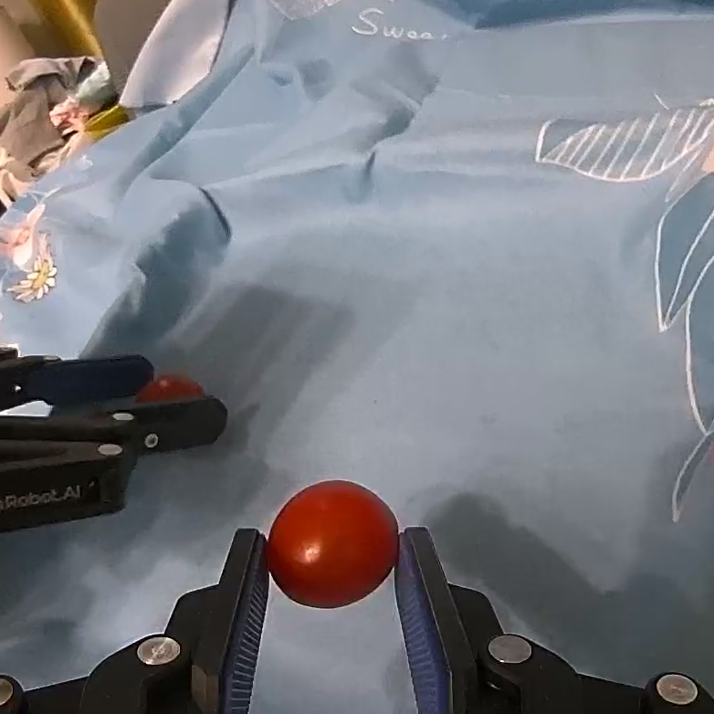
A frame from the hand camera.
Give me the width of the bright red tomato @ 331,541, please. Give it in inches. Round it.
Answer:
approx. 1 in
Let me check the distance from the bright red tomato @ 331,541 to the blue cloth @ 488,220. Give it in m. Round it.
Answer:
approx. 0.18 m
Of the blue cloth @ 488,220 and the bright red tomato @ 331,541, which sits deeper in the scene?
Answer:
the blue cloth
